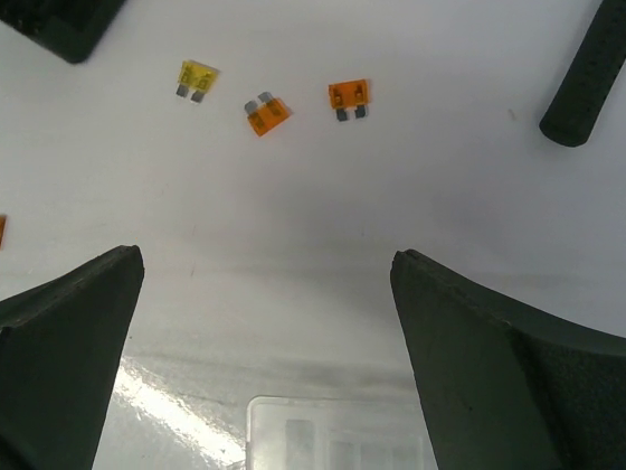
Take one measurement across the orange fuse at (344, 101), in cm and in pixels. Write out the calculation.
Physical size: about 1.8 cm
Edge pixels: (331, 104), (368, 97)
Apparent size = sqrt((368 - 331)^2 + (104 - 97)^2) = 38 px
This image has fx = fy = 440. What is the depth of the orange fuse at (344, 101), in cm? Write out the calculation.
Distance = focal length * physical size / apparent size = 440 * 1.8 / 38 = 20.8 cm
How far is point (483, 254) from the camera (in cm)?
19.8
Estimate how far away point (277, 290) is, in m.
0.211
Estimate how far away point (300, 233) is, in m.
0.213
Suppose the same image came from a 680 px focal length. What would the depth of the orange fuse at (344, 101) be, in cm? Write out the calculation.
Distance = focal length * physical size / apparent size = 680 * 1.8 / 38 = 32.2 cm
